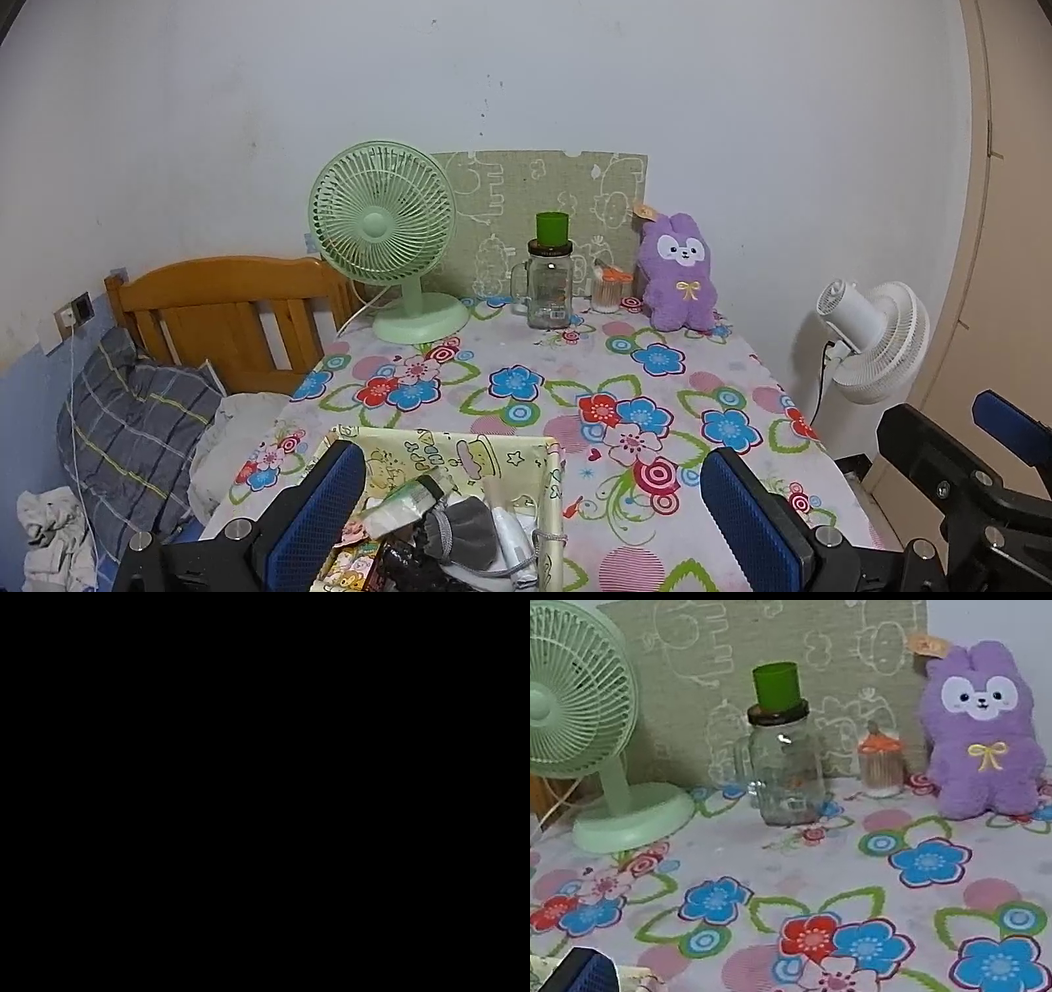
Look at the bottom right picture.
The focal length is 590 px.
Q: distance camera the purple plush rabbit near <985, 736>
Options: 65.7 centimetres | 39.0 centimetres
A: 65.7 centimetres
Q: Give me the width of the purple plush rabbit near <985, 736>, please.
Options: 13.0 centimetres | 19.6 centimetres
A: 13.0 centimetres
